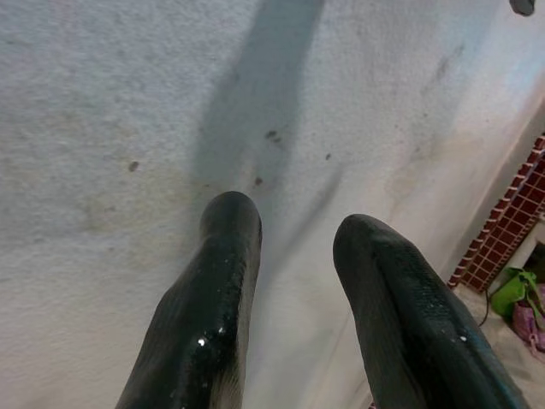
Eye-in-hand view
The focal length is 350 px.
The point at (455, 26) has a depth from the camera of 0.27m.
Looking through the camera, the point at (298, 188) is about 0.23m away.
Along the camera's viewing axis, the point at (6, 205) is 0.12m out.
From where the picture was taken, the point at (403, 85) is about 0.26m away.
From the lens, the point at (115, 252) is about 0.16m away.
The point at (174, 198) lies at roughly 0.17m from the camera.
